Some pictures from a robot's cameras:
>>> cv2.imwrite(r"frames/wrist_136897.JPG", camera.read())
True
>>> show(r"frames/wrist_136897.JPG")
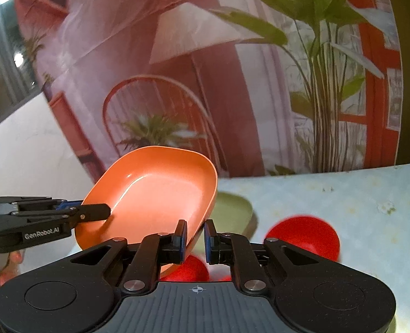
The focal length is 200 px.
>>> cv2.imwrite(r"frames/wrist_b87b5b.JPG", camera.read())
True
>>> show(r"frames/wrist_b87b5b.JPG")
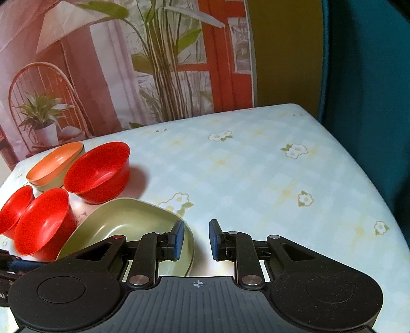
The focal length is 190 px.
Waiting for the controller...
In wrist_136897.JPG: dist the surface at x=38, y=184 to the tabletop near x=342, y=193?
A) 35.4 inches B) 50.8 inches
B) 50.8 inches
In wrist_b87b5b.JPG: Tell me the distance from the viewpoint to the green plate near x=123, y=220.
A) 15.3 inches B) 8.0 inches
B) 8.0 inches
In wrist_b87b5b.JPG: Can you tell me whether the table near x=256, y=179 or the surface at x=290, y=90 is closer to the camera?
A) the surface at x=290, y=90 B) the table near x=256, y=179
B) the table near x=256, y=179
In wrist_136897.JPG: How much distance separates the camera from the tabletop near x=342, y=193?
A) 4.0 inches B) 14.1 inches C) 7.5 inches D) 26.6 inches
B) 14.1 inches
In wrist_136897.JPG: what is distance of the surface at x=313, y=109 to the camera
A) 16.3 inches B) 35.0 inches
A) 16.3 inches
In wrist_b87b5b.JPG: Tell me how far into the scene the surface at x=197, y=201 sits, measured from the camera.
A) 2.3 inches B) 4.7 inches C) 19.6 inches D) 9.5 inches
D) 9.5 inches
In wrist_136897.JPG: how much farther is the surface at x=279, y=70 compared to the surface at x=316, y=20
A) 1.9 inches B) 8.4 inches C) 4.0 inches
C) 4.0 inches
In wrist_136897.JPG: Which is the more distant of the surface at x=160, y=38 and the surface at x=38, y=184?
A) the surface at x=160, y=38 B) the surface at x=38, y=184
B) the surface at x=38, y=184
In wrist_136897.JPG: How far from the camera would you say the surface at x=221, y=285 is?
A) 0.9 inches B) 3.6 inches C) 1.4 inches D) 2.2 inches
D) 2.2 inches
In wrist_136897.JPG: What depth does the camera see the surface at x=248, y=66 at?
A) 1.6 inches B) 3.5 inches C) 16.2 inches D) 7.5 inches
C) 16.2 inches
